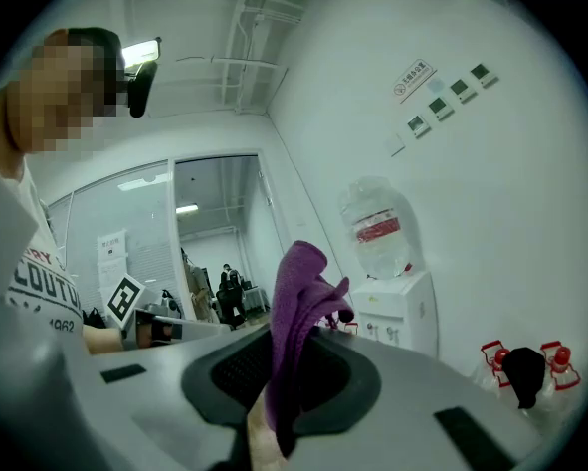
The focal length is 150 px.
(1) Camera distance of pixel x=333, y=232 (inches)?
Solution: ~43.8 in
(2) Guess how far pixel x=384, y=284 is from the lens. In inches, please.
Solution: ~22.6 in
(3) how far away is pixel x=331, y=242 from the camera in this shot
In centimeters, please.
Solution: ~114.6 cm
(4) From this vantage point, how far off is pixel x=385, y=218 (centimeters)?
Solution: ~56.7 cm
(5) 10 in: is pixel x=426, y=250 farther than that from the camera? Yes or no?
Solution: yes
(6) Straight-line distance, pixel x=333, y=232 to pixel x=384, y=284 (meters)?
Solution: ~0.594 m
